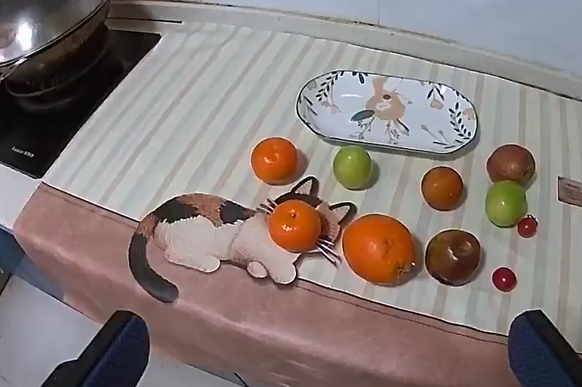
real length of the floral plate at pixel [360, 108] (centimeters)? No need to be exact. Approximately 28 centimeters.
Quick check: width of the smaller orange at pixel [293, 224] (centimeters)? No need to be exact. 6 centimeters, roughly.
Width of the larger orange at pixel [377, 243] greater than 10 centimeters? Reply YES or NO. NO
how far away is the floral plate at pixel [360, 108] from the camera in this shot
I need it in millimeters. 682 millimeters, roughly.
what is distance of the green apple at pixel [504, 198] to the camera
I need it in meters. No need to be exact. Estimated at 0.53 meters.
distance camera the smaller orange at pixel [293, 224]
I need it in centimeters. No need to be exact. Looks like 51 centimeters.
